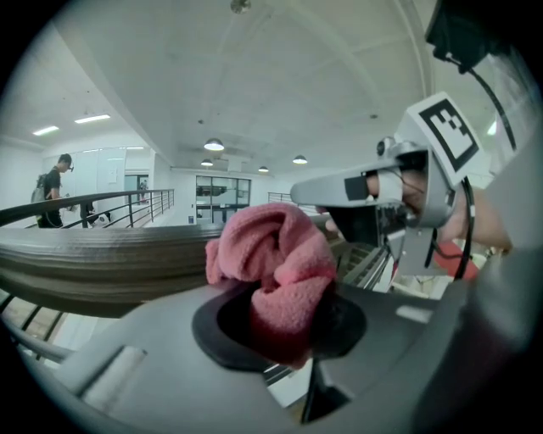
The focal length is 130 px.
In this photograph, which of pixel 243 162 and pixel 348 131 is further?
pixel 243 162

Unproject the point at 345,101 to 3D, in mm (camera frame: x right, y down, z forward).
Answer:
(1939, -2899, 2440)

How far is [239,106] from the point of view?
3.107m

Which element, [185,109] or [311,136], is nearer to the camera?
[185,109]

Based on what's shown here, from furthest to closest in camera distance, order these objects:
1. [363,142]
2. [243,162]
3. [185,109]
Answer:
[243,162], [363,142], [185,109]

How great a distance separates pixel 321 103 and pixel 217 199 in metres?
6.969

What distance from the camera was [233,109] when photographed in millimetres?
3238

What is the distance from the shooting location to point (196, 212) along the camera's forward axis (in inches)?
262.14

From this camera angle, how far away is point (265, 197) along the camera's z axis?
29.035 ft

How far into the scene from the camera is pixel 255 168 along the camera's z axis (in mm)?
7913

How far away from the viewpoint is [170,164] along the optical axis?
4701 millimetres

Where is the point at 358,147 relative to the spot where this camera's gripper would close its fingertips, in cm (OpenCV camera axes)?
(291.7, -219.5, 345.9)

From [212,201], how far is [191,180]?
170.3cm

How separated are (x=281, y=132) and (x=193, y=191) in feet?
17.594

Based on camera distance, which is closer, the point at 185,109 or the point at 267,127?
the point at 185,109

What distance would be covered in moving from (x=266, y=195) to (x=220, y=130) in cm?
524.1

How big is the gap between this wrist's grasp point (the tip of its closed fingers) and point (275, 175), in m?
8.494

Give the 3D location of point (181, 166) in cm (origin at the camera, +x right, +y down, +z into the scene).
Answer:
(-470.4, -230.0, 556.8)

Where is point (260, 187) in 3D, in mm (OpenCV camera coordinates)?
(-764, -1584, 8538)

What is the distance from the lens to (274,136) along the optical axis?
502.1 cm

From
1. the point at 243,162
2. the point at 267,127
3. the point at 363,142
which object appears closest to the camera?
the point at 363,142

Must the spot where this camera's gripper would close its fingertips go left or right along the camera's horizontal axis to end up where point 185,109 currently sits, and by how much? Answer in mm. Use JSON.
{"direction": "left", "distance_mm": 2636}

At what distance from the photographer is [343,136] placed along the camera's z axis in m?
3.946

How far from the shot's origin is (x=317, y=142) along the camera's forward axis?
4.935m

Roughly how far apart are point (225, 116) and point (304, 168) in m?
4.215

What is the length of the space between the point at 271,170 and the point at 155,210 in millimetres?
6837
